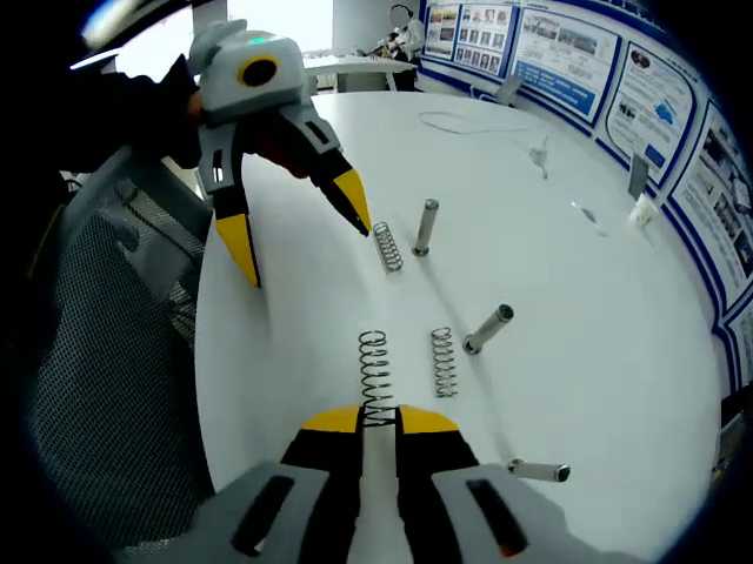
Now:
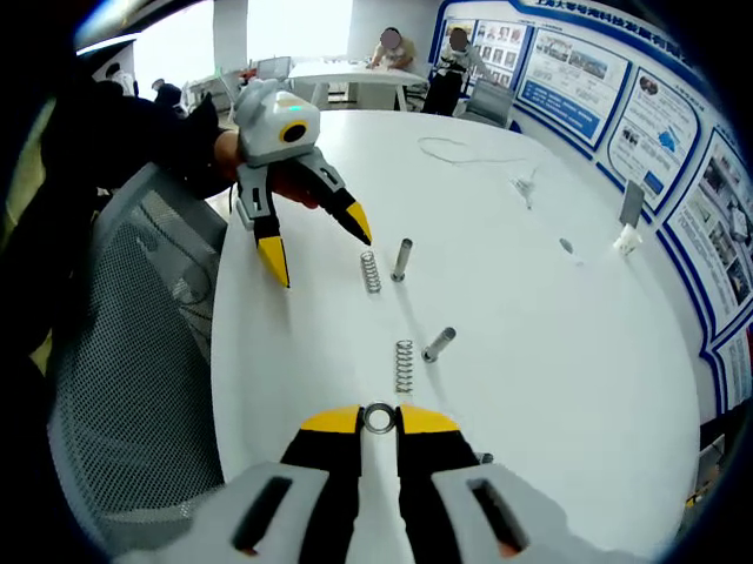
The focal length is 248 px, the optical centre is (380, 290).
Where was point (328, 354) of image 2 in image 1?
[343, 353]
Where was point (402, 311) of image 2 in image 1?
[432, 292]
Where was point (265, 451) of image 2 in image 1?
hidden
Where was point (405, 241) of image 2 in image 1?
[429, 202]
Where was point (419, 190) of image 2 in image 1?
[429, 160]
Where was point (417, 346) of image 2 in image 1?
[456, 334]
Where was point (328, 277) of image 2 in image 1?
[335, 257]
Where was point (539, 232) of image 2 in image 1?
[560, 200]
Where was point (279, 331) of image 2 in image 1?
[277, 329]
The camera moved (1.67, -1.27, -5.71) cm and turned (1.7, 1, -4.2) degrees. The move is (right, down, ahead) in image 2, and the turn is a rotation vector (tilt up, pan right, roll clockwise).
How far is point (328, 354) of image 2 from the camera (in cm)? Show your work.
Same point in image 1: (343, 353)
Lens distortion: small
Corrected for the turn = (343, 353) rotated by (-1.7, -1, 4.2) degrees = (333, 358)
Shift in x = 333 - 328 = 5 px, too small to triangulate
Depth ≈ 23.5 cm
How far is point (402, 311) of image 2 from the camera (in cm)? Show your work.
Same point in image 1: (432, 292)
Lens distortion: small
Corrected for the turn = (432, 292) rotated by (-1.7, -1, 4.2) degrees = (427, 303)
Shift in x = 427 - 402 = 25 px
Pixels from centre = 427 - 380 = 47 px
Depth = (focal length × move right - pixels from centre × move ahead) / shift = (248 × 1.67 - 47 × (-5.71)) / 25 = (414.16 - (-268.37)) / 25 = 682.53 / 25 = 27.3 cm
